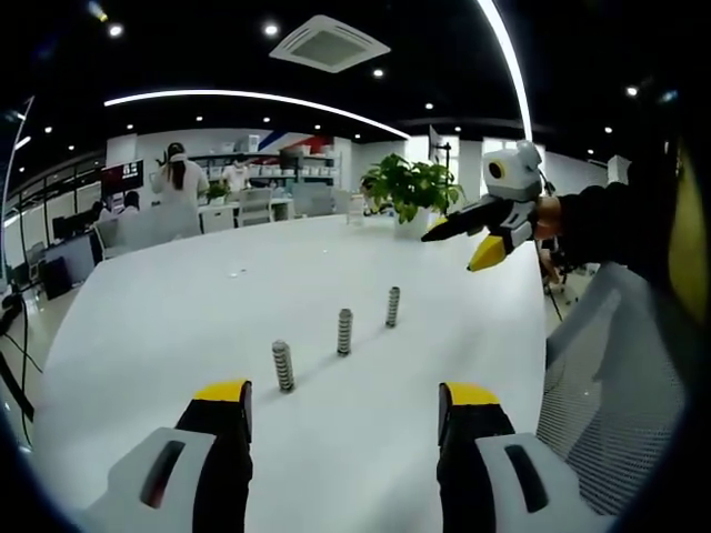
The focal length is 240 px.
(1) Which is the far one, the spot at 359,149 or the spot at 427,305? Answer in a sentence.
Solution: Of the spot at 359,149 and the spot at 427,305, the camera is farther from the spot at 359,149.
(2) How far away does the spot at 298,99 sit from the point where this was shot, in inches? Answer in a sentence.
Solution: From the lens, the spot at 298,99 is about 137.3 inches away.
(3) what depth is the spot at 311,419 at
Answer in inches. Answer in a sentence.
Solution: The depth of the spot at 311,419 is 7.0 inches.
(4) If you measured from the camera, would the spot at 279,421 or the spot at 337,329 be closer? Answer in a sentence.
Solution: The nearer to the camera, of the spot at 279,421 and the spot at 337,329, is the spot at 279,421.
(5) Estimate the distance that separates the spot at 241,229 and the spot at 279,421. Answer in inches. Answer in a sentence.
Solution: The spot at 241,229 and the spot at 279,421 are 39.6 inches apart.
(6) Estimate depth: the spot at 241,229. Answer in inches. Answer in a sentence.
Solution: The depth of the spot at 241,229 is 39.5 inches.
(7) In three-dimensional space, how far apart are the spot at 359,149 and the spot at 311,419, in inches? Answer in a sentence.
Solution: The spot at 311,419 lies at a distance from the spot at 359,149 of about 283.2 inches.
